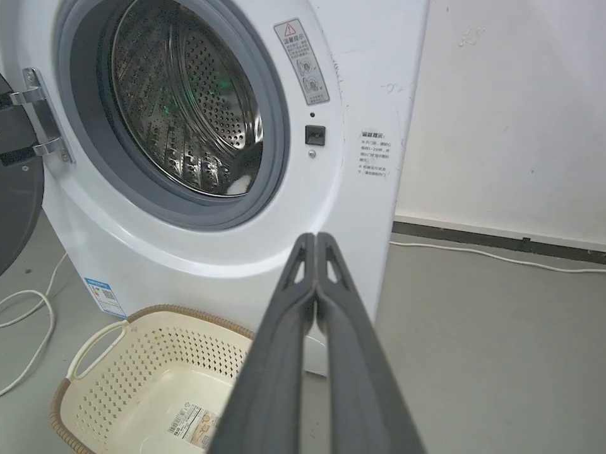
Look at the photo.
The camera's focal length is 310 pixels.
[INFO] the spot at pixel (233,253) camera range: 49 cm
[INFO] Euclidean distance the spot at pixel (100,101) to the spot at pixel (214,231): 27 cm
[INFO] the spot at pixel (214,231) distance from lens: 49 cm
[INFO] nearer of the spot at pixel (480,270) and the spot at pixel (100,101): the spot at pixel (100,101)
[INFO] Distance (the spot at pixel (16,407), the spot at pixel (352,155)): 78 cm
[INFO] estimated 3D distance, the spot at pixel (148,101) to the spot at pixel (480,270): 88 cm
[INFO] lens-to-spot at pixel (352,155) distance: 32 cm
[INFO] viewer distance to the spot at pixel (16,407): 57 cm
